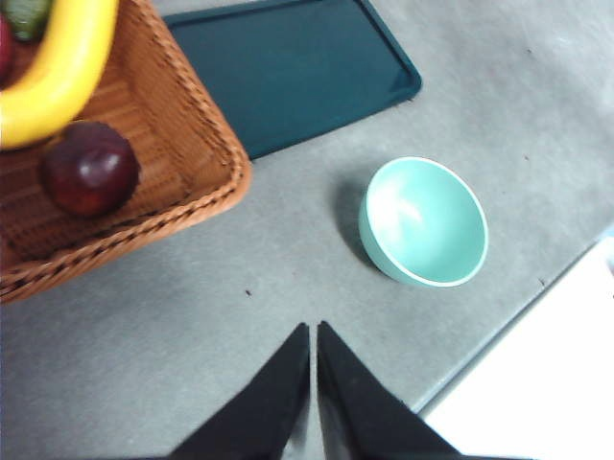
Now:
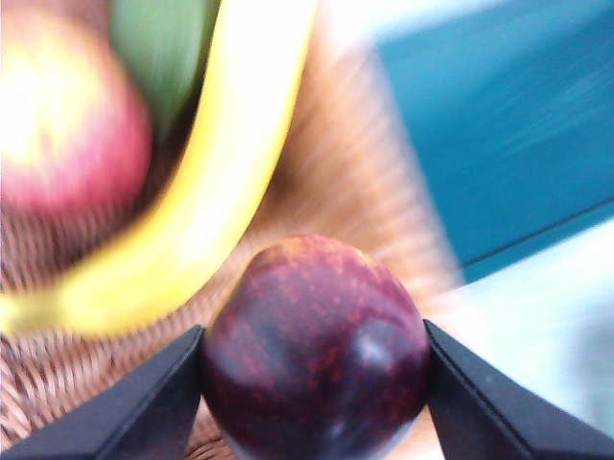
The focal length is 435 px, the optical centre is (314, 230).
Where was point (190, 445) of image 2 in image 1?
[49, 257]
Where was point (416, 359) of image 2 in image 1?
moved
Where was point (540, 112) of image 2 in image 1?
[287, 63]
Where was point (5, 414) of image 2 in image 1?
out of view
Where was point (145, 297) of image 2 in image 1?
[12, 125]
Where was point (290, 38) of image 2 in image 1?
out of view
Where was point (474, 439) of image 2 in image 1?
on the gripper
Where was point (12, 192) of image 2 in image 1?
out of view
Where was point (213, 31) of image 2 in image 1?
out of view
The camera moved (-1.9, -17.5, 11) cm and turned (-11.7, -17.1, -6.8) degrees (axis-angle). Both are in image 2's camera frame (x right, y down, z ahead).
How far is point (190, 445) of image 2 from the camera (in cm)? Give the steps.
In image 1: (49, 257)
Lens distortion: small
With the camera's turn undone = (49, 257) rotated by (11.7, 17.1, 6.8) degrees = (205, 148)
Parallax in y = 148 - 445 = -297 px
Pixels from centre = 148 - 230 = -82 px
Depth = (focal length * move down - pixels from centre * move ahead) / parallax = (435 * (-17.5) - (-82) * 11) / (-297) = (-7612.5 - (-902)) / (-297) = -6710.5 / (-297) = 22.6 cm
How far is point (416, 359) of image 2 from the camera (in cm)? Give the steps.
In image 1: it moved, so can't triangulate
Depth by eye: about 9.9 cm
